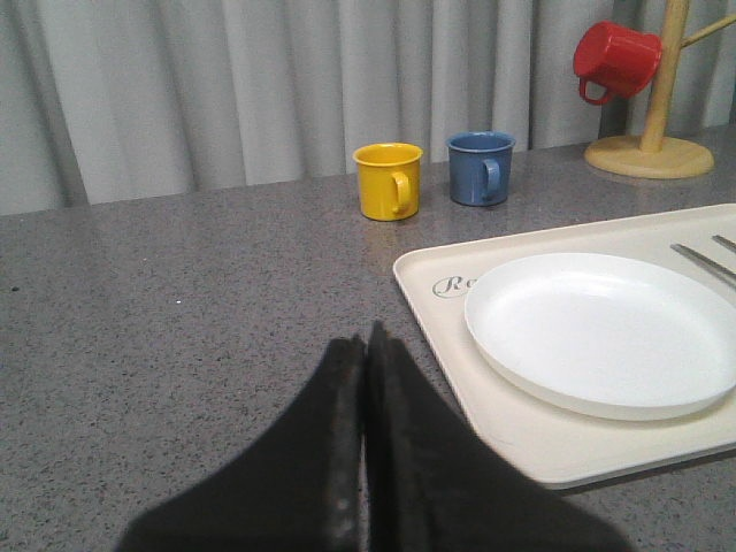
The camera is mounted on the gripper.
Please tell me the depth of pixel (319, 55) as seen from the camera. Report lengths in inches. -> 29.1 inches
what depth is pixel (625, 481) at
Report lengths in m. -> 0.302 meters
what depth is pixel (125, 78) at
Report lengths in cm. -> 68.1 centimeters
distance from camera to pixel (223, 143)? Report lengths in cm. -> 75.4 centimeters
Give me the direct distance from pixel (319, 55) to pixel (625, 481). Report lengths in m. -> 0.610 meters
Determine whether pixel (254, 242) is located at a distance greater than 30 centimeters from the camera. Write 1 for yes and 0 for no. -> 1
